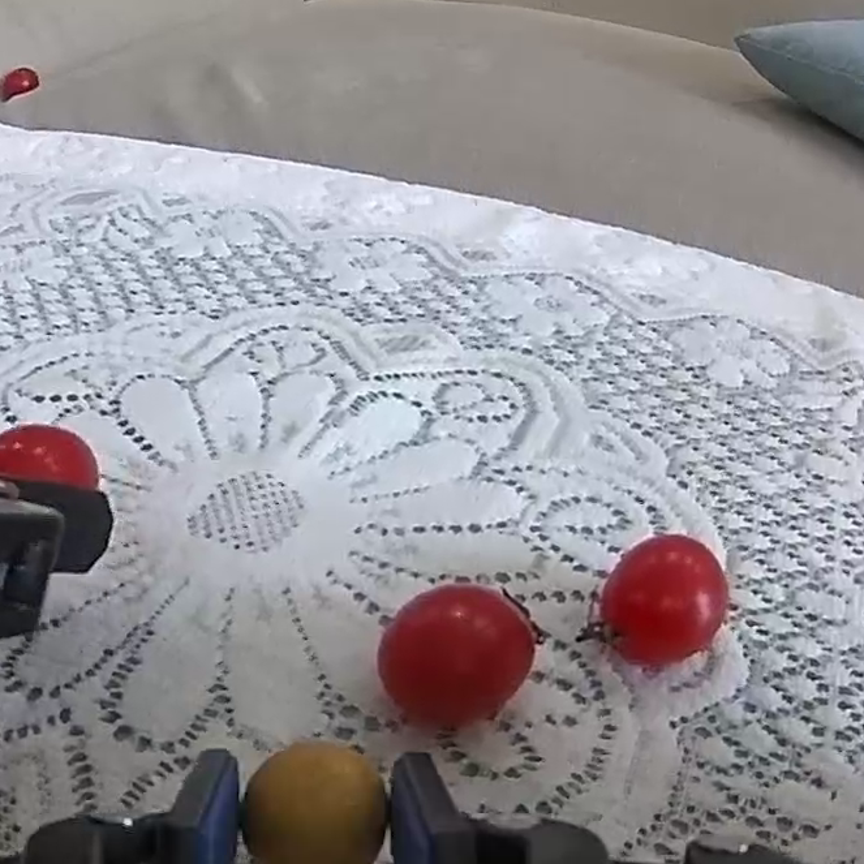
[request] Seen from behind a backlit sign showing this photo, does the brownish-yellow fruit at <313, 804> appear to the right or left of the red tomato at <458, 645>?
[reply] Right
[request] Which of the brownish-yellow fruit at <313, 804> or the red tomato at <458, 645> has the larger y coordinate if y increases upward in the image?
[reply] The red tomato
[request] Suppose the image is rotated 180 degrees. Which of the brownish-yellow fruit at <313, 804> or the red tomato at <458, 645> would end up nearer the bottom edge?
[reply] The red tomato
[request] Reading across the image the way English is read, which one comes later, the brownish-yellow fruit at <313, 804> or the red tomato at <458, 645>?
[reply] The red tomato
